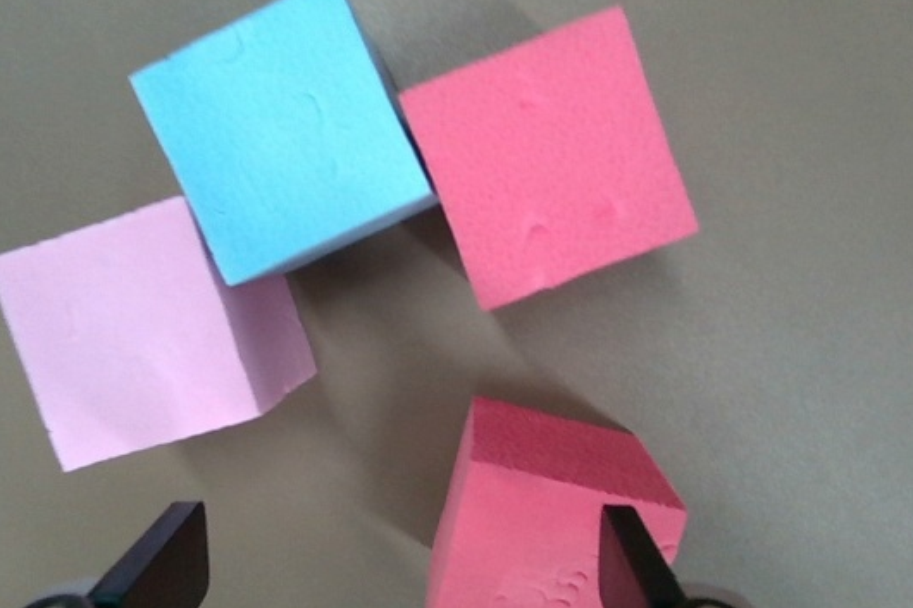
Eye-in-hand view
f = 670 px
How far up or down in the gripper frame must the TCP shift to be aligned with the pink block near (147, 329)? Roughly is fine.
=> up 5cm
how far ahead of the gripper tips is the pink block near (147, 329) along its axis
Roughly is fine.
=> roughly 2cm
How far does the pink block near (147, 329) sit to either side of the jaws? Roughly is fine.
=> left 7cm
